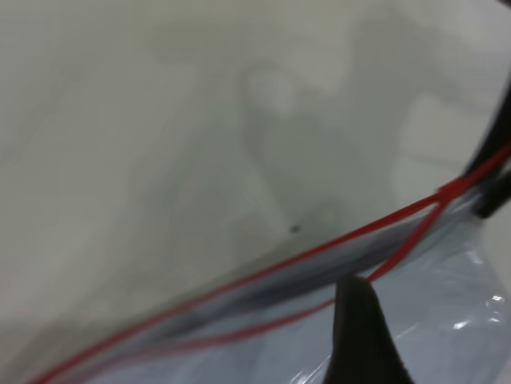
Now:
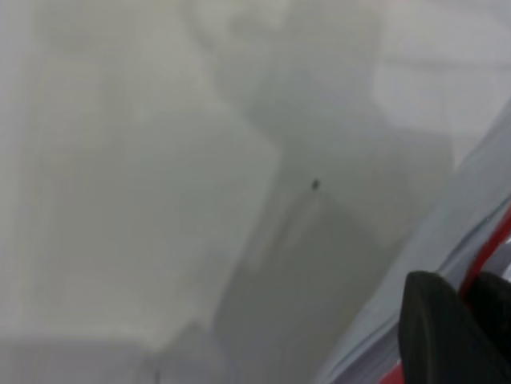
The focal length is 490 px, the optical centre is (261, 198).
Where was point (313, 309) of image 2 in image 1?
[257, 342]
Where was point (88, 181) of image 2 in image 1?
[94, 185]
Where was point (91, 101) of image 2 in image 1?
[116, 122]
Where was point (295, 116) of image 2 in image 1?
[289, 171]
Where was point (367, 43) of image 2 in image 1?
[373, 124]
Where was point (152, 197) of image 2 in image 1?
[142, 210]
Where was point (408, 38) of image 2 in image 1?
[413, 127]
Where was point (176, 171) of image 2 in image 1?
[169, 194]
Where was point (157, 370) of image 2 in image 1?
[105, 356]
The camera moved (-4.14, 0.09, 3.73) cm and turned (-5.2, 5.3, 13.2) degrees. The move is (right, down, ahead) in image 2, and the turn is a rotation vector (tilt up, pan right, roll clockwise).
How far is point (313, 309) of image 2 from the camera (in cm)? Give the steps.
Match in image 1: (257, 342)
Lens distortion: small
With the camera's turn undone = (257, 342) rotated by (5.2, -5.3, -13.2) degrees = (240, 298)
Parallax in x = 240 - 313 = -73 px
Pixels from centre = 240 - 261 = -21 px
Depth = (focal length * move right - pixels from centre * move ahead) / parallax = (490 * (-4.14) - (-21) * 3.73) / (-73) = (-2028.6 - (-78.33)) / (-73) = -1950.27 / (-73) = 26.7 cm
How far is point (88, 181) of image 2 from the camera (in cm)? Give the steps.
Match in image 1: (94, 185)
Lens distortion: small
With the camera's turn undone = (94, 185) rotated by (5.2, -5.3, -13.2) degrees = (38, 185)
Parallax in x = 38 - 88 = -50 px
Pixels from centre = 38 - 261 = -223 px
Depth = (focal length * move right - pixels from centre * move ahead) / parallax = (490 * (-4.14) - (-223) * 3.73) / (-50) = (-2028.6 - (-831.79)) / (-50) = -1196.81 / (-50) = 23.9 cm
